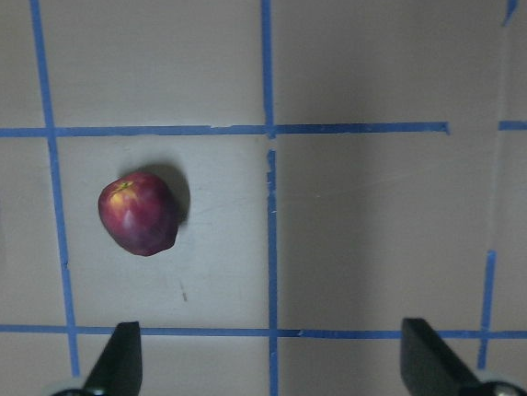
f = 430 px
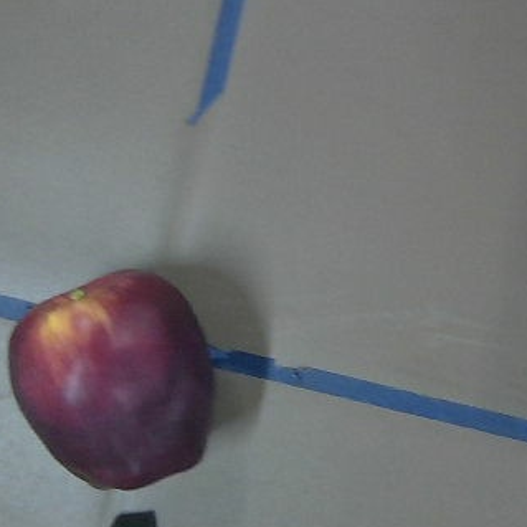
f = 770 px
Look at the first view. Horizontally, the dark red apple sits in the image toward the left.
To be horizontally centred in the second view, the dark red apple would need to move right.
